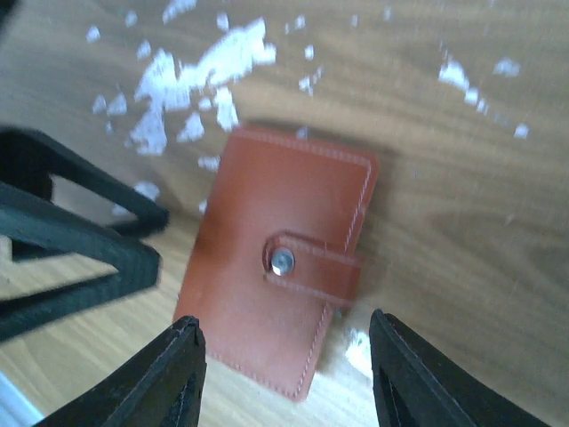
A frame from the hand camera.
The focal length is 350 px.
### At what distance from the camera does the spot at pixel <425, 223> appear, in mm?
144 millimeters.

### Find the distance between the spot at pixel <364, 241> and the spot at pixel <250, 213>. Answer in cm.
5.1 centimeters.

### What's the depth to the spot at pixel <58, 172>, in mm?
165 millimeters.

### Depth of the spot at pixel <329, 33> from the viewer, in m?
0.168 meters.

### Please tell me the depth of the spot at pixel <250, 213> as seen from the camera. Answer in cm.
15.2 centimeters.

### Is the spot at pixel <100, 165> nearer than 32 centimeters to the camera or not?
Yes.

